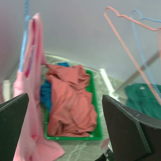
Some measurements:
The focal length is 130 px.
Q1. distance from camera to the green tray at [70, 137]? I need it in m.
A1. approximately 0.52 m

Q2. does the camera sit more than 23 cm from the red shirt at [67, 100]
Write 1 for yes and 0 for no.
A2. 1

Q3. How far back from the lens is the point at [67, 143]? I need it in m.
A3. approximately 0.56 m

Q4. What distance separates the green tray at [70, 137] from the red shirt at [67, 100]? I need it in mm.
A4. approximately 146 mm

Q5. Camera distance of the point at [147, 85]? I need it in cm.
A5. approximately 88 cm

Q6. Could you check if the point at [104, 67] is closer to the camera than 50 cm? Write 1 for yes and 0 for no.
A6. 0

